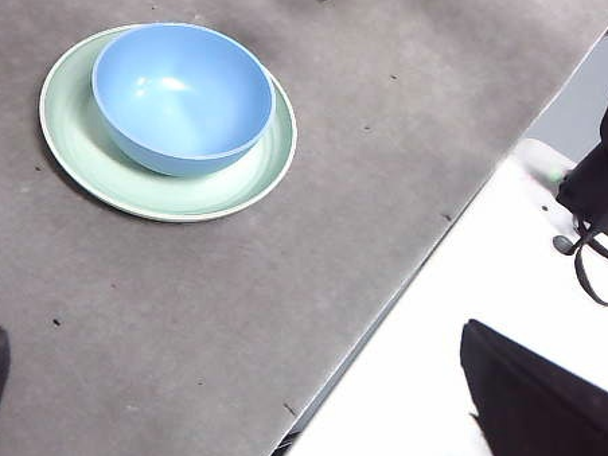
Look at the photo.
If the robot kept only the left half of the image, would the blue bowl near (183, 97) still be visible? Yes
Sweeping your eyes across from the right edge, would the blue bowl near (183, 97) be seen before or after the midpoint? After
